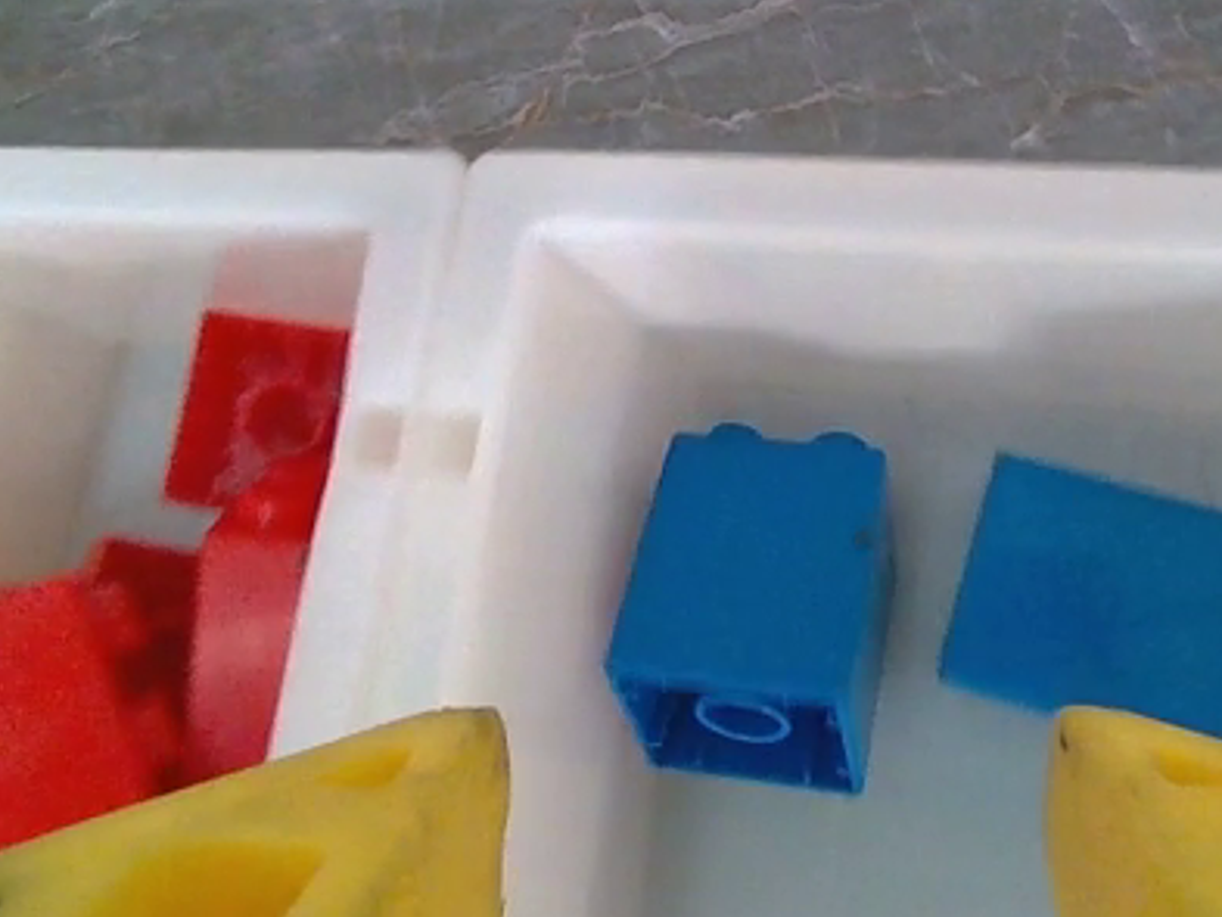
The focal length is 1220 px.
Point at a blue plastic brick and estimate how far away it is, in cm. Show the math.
Position in the image: (750, 617)
Endpoints: (728, 776), (773, 444)
Size in pixels = sqrt((773 - 728)**2 + (776 - 444)**2) = 335 px
True size ~ 5.0 cm
Distance = focal length * true size / size in pixels = 1220 * 5.0 / 335 = 18.2 cm
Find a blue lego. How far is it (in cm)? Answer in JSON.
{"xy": [1117, 598], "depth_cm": 15.8}
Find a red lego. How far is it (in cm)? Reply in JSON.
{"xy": [259, 405], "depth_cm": 19.5}
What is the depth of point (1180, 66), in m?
0.21
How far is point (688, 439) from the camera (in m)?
0.18
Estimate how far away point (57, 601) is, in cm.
15.5
